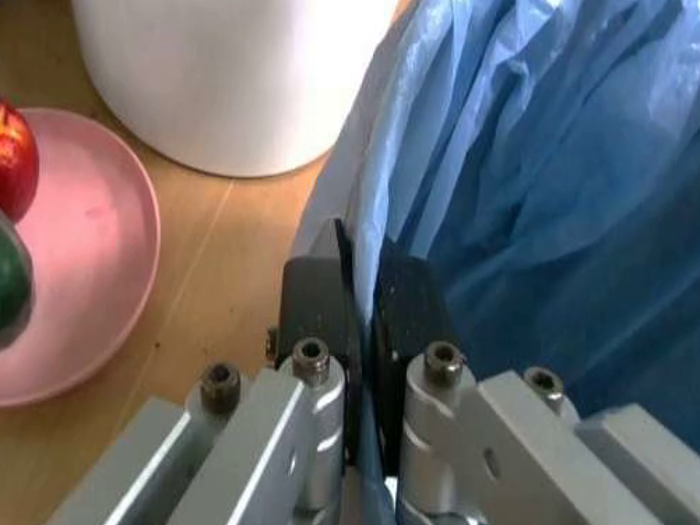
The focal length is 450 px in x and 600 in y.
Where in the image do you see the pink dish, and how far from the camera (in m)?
<81, 257>, 0.366 m
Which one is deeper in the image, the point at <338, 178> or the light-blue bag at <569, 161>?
The light-blue bag at <569, 161>
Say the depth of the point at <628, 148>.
0.193 m
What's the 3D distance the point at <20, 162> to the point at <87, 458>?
0.177 m
